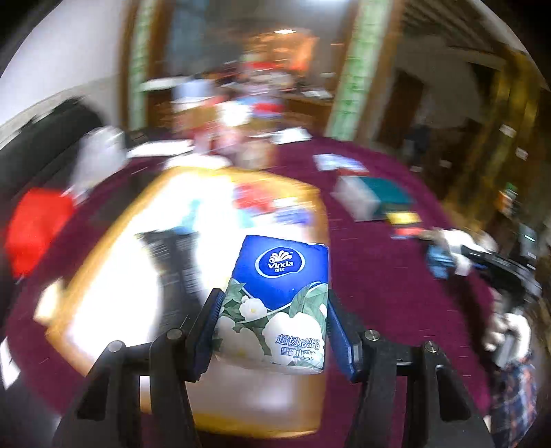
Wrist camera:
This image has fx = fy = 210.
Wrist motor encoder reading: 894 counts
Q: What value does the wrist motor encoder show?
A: 894 counts
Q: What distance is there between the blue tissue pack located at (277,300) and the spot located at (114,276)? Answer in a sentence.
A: The vector from the blue tissue pack located at (277,300) to the spot located at (114,276) has a length of 194 millimeters.
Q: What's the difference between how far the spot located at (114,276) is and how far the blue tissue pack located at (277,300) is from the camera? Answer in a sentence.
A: Measured from the camera, the spot located at (114,276) sits behind the blue tissue pack located at (277,300) by 82 millimeters.
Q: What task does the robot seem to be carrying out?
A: It seems to be moving a small packet into or out of a white tray on a cluttered table.
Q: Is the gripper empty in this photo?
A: No, it is holding a packet with a leafy floral design.
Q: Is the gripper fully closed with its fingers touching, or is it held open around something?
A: Held open around something
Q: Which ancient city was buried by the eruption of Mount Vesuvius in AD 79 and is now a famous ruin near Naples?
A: Pompeii was buried by the eruption of Mount Vesuvius in AD 79.
